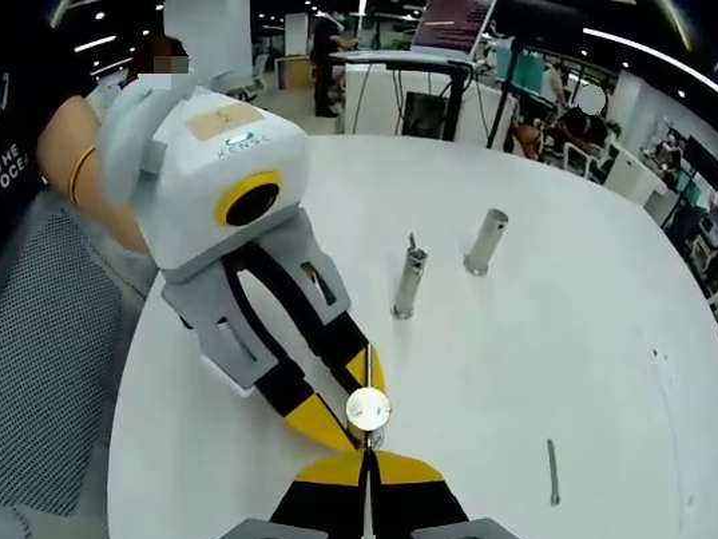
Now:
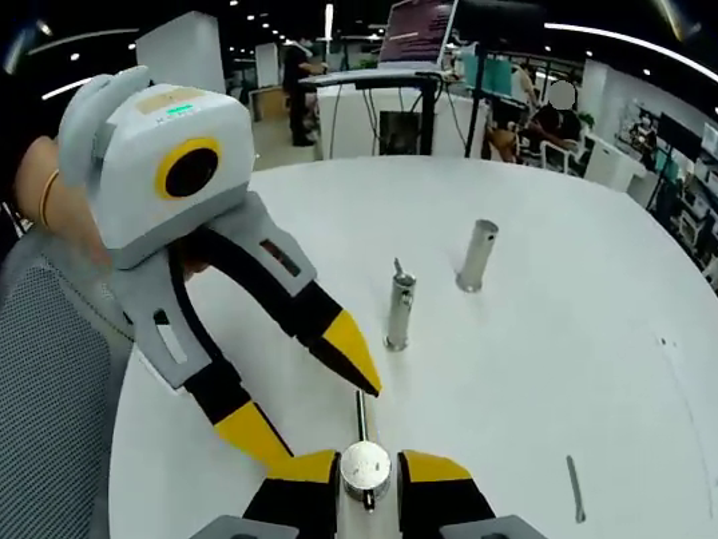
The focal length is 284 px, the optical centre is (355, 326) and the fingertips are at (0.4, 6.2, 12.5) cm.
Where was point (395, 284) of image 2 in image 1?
[408, 256]
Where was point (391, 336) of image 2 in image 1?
[398, 304]
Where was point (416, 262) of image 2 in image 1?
[429, 238]
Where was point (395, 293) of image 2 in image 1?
[407, 265]
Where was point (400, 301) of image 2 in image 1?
[411, 272]
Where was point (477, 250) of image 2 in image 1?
[486, 236]
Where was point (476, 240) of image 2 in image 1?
[487, 227]
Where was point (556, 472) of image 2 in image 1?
[536, 454]
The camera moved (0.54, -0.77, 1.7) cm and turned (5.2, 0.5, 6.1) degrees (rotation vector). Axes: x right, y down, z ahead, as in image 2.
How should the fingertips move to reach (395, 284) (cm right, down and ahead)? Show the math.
Same point in image 1: (408, 256)
Lens distortion: small
Corrected for the turn = (408, 256) rotated by (-5.2, -0.5, -6.1) degrees = (398, 278)
Disparity in y = 278 − 284 = -6 px, too small to triangulate
Estimated depth ≈ 15.8 cm
Right of the camera = (x − centre x) × depth / focal length = (395 − 355) × 15.8 / 284 = 2.2 cm
Down from the camera = (y − centre y) × depth / focal length = (284 − 326) × 15.8 / 284 = -2.3 cm
From the fingertips = (right, down, depth) − fingertips = (2.2, -2.3, 15.8) − (0.4, 6.2, 12.5) = (1.8, -8.5, 3.3) cm
Between the fingers? no
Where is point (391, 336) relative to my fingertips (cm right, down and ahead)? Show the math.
Same point in image 1: (398, 304)
Lens distortion: small
Corrected for the turn = (398, 304) rotated by (-5.2, -0.5, -6.1) degrees = (394, 325)
Disparity in y = 325 − 336 = -11 px
Pixels from centre = 325 − 326 = -1 px
Depth = (focal length × move down − pixels from centre × move ahead) / disparity = (284 × (-0.77) − (-1) × 1.7) / (-11) = (-218.68 − (-1.7)) / (-11) = -216.98 / (-11) = 19.7 cm
Right of the camera = (x − centre x) × depth / focal length = (391 − 355) × 19.7 / 284 = 2.5 cm
Down from the camera = (y − centre y) × depth / focal length = (336 − 326) × 19.7 / 284 = 0.7 cm
From the fingertips = (right, down, depth) − fingertips = (2.5, 0.7, 19.7) − (0.4, 6.2, 12.5) = (2.1, -5.5, 7.2) cm
Between the fingers? no
